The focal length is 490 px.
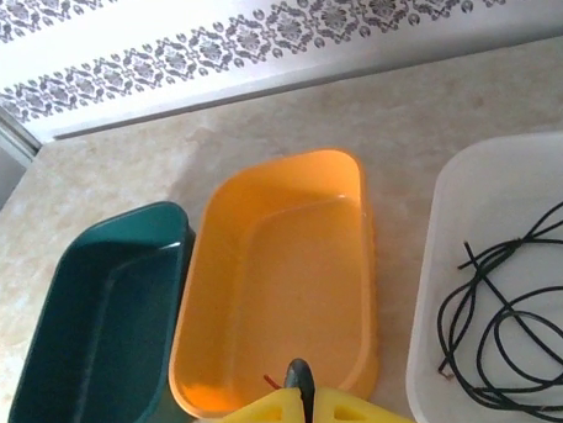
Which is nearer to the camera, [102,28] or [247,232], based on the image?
[247,232]

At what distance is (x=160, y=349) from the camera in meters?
0.476

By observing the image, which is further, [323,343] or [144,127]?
[144,127]

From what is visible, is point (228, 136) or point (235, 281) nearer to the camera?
point (235, 281)

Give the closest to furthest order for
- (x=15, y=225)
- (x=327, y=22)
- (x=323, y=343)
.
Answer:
1. (x=323, y=343)
2. (x=327, y=22)
3. (x=15, y=225)

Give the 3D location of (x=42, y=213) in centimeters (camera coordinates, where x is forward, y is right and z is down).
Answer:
(73.7, -35.7, 0.4)

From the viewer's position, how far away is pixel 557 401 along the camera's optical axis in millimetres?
304

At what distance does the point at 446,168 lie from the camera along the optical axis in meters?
0.383

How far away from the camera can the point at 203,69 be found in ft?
2.285

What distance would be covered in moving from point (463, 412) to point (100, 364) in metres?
0.357

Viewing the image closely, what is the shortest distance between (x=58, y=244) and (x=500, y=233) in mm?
561

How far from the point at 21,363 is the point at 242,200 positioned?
12.68 inches

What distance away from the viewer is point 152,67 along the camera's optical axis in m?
0.715

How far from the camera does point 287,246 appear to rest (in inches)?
19.16

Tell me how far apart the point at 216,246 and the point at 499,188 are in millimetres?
261

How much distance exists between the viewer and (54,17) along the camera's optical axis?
2.247 feet

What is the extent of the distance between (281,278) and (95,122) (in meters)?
0.534

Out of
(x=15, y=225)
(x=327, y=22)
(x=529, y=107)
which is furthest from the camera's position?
(x=15, y=225)

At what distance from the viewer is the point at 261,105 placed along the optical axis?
0.664 m

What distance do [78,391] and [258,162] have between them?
31.6 cm

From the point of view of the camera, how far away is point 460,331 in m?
0.360

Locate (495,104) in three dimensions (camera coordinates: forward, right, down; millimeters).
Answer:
(488, 219, -109)

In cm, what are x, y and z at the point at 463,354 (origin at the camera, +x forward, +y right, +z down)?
(34.9, 13.5, 10.6)
